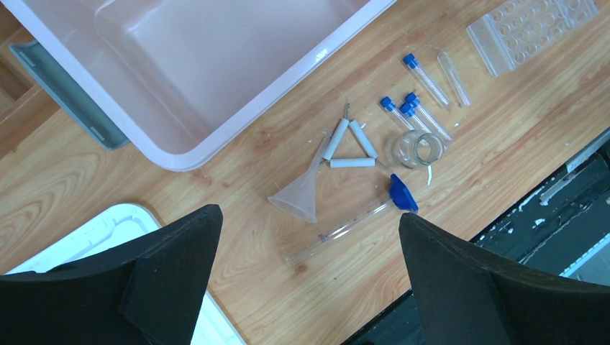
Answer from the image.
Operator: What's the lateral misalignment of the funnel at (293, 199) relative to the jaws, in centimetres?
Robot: left 2.1
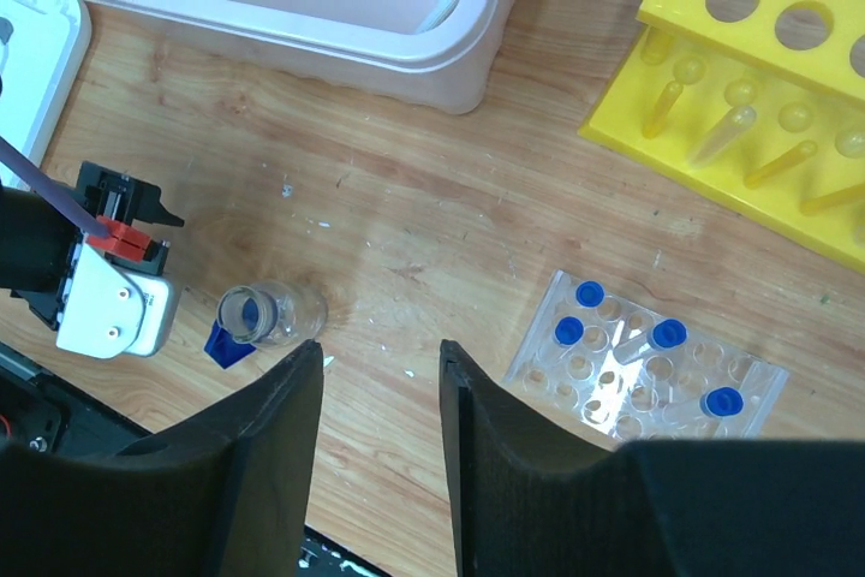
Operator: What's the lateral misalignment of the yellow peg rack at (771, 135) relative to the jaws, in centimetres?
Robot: right 21.8
